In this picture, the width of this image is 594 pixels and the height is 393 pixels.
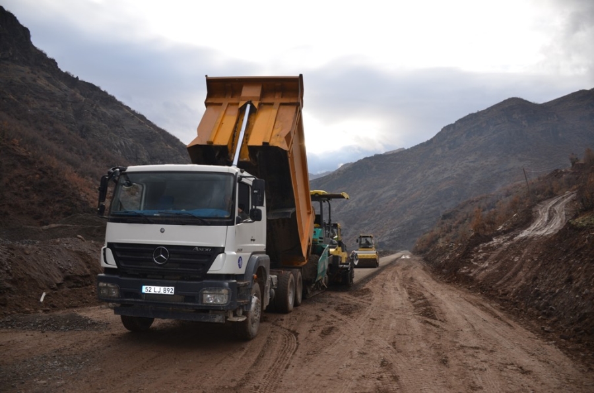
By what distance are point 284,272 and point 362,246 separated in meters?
19.8

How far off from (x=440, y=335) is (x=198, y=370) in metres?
4.45

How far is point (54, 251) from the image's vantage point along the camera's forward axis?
38.6ft

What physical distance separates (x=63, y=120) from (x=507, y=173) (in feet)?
215

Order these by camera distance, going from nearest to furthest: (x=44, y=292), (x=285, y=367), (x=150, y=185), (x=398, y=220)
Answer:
(x=285, y=367) → (x=150, y=185) → (x=44, y=292) → (x=398, y=220)

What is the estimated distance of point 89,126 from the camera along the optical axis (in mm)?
41094

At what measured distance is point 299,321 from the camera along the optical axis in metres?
9.34

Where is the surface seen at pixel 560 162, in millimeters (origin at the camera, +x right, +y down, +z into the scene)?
(43800, -5660, 74750)

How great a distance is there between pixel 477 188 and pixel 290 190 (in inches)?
2775

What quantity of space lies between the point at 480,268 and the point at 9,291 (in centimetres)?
1574

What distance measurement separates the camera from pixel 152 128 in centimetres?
4959

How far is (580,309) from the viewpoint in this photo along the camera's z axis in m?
8.59

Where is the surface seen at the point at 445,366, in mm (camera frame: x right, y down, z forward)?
(2021, 2316, 6094)

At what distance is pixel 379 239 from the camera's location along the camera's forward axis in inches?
2820

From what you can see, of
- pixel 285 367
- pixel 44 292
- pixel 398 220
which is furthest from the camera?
pixel 398 220

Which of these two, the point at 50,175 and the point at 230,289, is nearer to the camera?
the point at 230,289

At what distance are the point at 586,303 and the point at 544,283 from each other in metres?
3.10

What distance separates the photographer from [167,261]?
6465mm

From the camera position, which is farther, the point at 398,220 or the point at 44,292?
the point at 398,220

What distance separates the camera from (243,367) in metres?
5.93

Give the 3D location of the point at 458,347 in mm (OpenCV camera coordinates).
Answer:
(2573, 2415, 7156)

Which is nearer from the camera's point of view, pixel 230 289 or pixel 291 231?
pixel 230 289

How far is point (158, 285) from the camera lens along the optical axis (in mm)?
6430
